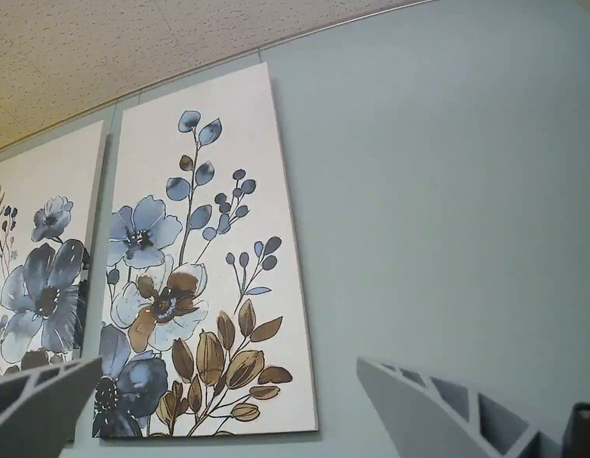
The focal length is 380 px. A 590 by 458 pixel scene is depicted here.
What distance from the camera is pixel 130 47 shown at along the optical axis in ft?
4.679

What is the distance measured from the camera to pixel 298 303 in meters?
0.954

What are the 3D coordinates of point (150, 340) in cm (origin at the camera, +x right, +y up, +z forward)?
(-39.2, -30.8, 97.9)

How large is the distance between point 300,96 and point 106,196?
0.786 meters

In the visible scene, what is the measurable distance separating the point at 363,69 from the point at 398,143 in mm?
347

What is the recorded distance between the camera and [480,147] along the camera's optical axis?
1.097 metres

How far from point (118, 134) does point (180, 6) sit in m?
0.545

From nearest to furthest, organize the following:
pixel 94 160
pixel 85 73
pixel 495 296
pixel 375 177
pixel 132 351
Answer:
pixel 495 296
pixel 132 351
pixel 375 177
pixel 94 160
pixel 85 73

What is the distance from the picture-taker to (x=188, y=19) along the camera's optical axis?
139.2 centimetres

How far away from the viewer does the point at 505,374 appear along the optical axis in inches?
32.11

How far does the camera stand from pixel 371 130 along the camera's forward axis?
1200mm

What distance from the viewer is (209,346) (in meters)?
0.941

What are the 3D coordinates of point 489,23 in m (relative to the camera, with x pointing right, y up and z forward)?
(0.694, 0.722, 1.325)

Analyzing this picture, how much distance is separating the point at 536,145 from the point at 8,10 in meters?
1.817

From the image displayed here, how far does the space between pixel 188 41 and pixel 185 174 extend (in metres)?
0.619

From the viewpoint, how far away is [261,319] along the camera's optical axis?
0.951 m

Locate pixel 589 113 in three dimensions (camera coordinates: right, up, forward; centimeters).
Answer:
(87.0, 34.4, 107.6)

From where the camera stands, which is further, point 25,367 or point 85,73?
point 85,73

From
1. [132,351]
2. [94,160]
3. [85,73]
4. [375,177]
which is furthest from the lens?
[85,73]

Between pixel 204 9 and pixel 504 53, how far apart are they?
105.4cm

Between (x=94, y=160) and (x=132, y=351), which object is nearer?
(x=132, y=351)

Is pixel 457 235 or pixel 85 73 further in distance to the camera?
pixel 85 73

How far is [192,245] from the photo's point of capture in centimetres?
109.5
